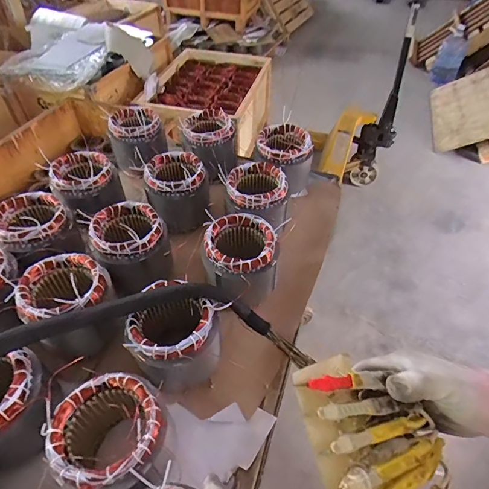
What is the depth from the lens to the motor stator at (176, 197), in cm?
93.0
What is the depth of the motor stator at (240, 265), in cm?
75.7
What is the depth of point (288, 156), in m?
0.924
